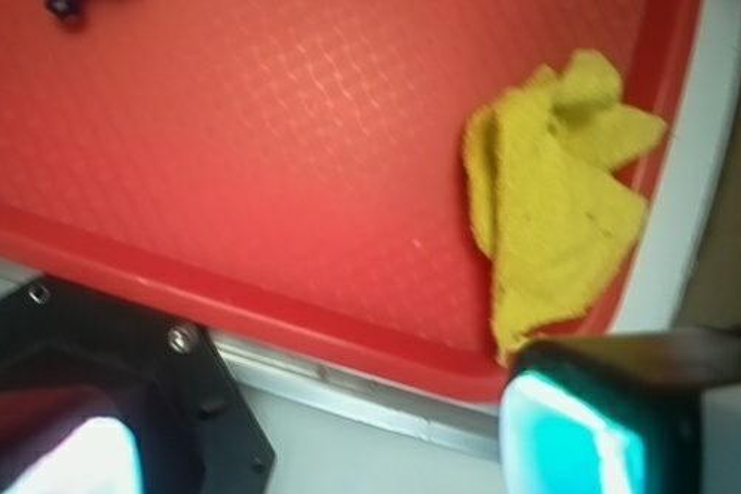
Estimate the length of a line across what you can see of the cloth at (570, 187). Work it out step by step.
Real span ≈ 10.8 cm
Opposite edges: (547, 66), (593, 305)
Apparent span = √((593 − 547)² + (305 − 66)²) = 243 px
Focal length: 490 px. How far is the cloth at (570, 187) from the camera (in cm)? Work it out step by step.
Distance = focal length × real span ÷ apparent span = 490 × 10.8 ÷ 243 = 21.8 cm
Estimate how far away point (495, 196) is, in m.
0.21
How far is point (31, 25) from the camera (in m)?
0.20
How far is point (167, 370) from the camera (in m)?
0.20
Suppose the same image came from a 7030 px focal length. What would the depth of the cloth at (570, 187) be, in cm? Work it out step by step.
Distance = focal length × real span ÷ apparent span = 7030 × 10.8 ÷ 243 = 312.4 cm
